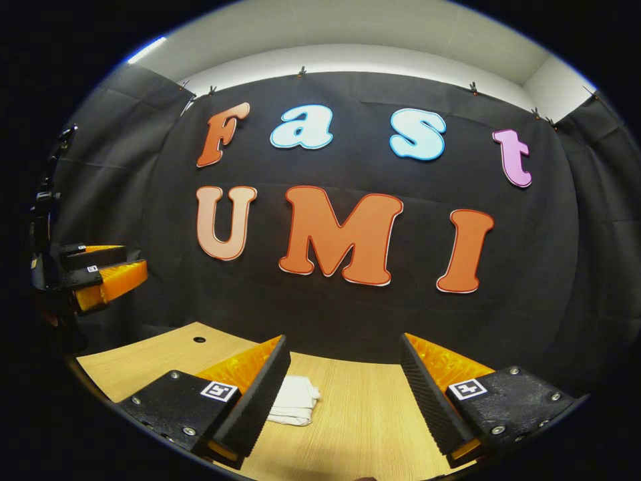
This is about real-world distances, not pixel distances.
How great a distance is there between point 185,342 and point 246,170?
80.6 centimetres

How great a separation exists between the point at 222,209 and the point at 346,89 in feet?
2.494

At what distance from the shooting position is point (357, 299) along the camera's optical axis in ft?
2.280

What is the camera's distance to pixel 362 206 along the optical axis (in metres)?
0.672

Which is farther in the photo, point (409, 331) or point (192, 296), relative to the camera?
point (192, 296)

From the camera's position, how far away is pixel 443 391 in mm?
63

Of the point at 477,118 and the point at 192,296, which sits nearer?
the point at 477,118

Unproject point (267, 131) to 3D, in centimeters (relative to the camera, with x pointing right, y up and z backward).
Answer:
(-22.5, 49.6, -74.8)

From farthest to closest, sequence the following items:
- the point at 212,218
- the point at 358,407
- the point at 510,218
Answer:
the point at 212,218
the point at 510,218
the point at 358,407

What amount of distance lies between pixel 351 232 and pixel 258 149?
521 mm

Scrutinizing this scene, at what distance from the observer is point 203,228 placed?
0.801m

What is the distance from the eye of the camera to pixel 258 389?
0.079 m

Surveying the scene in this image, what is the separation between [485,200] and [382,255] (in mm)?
443

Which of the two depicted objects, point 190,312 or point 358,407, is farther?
point 190,312

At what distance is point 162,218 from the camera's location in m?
0.822

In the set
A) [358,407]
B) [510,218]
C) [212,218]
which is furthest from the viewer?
[212,218]

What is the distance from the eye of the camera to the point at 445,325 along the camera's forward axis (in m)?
0.631

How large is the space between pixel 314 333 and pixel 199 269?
1.877 feet

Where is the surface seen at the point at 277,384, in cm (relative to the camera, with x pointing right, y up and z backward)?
(-3.0, -10.3, -10.5)

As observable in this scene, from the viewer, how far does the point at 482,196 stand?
58.0 cm

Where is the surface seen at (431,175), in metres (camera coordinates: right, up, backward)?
(0.369, 0.254, -0.622)

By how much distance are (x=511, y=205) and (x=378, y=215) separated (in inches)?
20.81

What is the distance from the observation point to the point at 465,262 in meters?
0.603
